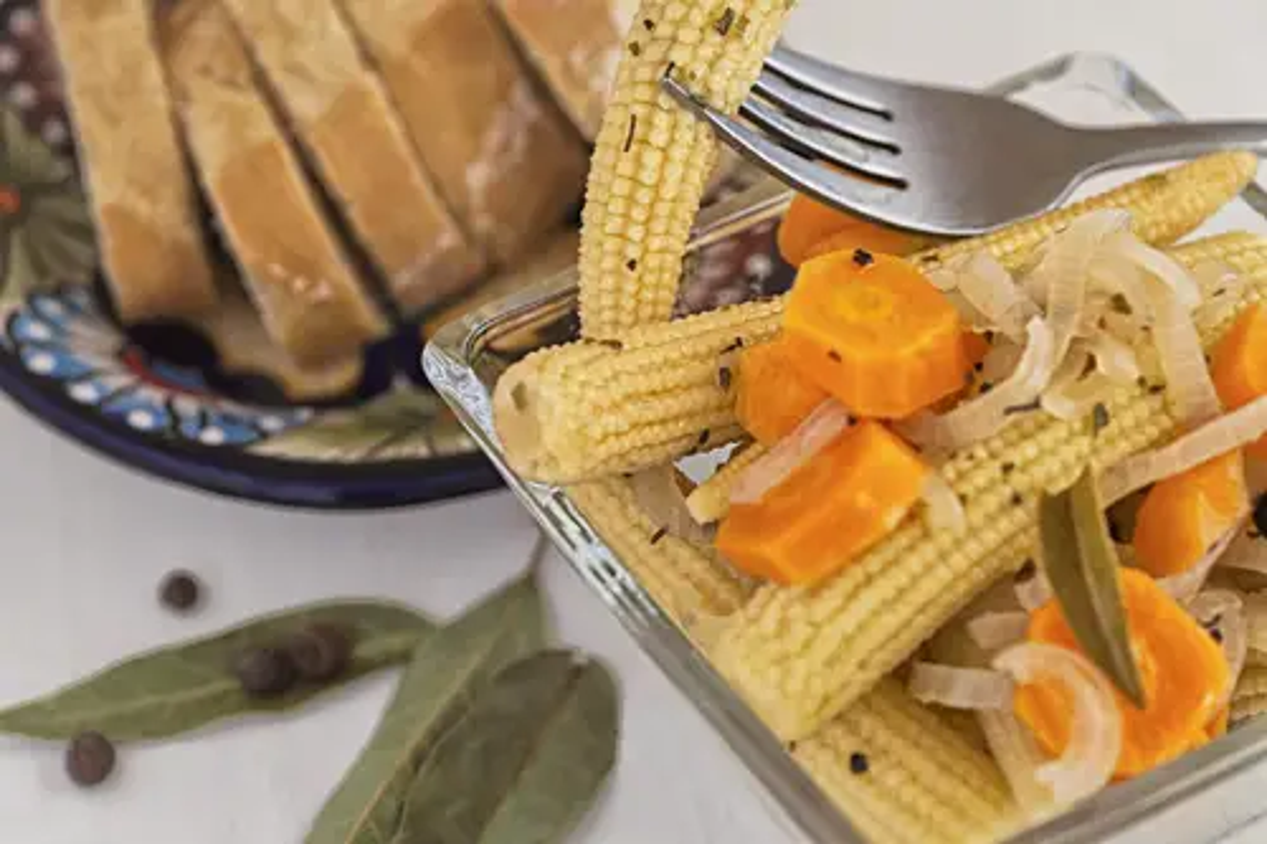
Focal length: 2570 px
Q1. Distance of the pickled baby corn cob at pixel (685, 358) from the lens? Use a full sentence.
A1. The camera sees the pickled baby corn cob at pixel (685, 358) at a depth of 0.305m.

Q2. Estimate the bay leaf at pixel (1088, 581)'s real width, not how big it looks in the image. Use a full sentence.
A2. The real-world width of the bay leaf at pixel (1088, 581) is close to 0.007m.

Q3. Not the length, the width: how wide is the carrot slice at pixel (1161, 672)? Use a full sentence.
A3. The width of the carrot slice at pixel (1161, 672) is 0.023m.

Q4. Estimate the physical length of the bay leaf at pixel (1088, 581) from the picture. Use a full sentence.
A4. End to end, the bay leaf at pixel (1088, 581) spans about 0.024m.

